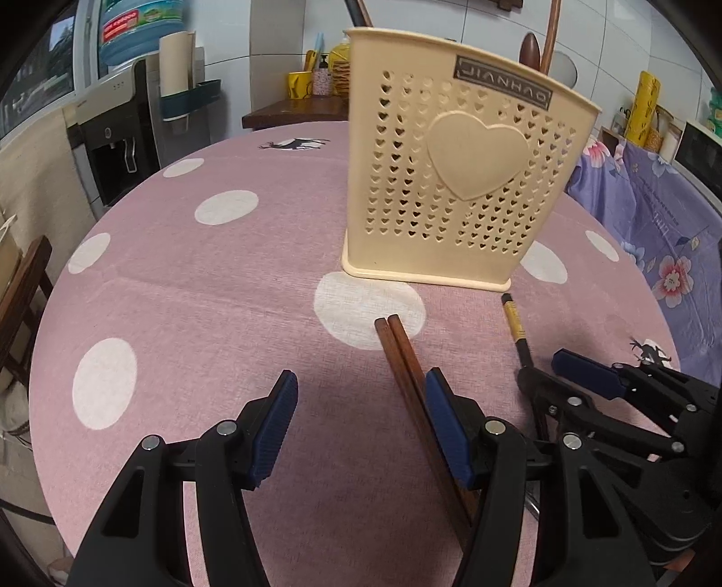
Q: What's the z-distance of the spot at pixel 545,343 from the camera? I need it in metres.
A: About 0.167 metres from the camera.
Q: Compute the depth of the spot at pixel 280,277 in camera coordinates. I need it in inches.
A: The depth is 7.3 inches.
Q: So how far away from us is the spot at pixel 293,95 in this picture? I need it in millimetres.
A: 740 millimetres, roughly.
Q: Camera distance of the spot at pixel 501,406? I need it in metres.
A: The spot at pixel 501,406 sits about 0.136 metres away.
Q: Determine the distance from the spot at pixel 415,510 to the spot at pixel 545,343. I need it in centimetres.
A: roughly 14.4 centimetres
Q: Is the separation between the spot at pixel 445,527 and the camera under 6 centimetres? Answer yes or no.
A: no
